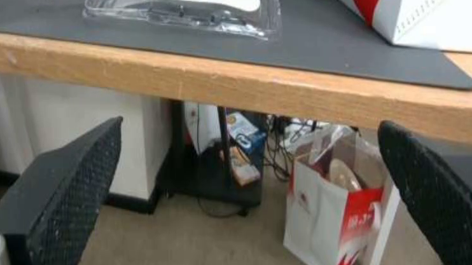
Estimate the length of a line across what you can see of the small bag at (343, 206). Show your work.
True size ≈ 29.5 cm
Endpoints: (287, 195), (379, 214)
Size in the image = √((379 - 287)² + (214 - 195)²) = 94 px
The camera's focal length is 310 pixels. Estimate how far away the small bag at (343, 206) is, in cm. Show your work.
Distance from the camera = focal length · true size / size in the image = 310 · 29.5 / 94 = 97.3 cm
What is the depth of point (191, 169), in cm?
132.6
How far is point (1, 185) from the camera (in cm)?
131.8
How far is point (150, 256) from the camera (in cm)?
113.3
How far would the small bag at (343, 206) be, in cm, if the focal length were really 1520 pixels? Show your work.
Distance from the camera = focal length · true size / size in the image = 1520 · 29.5 / 94 = 477.0 cm
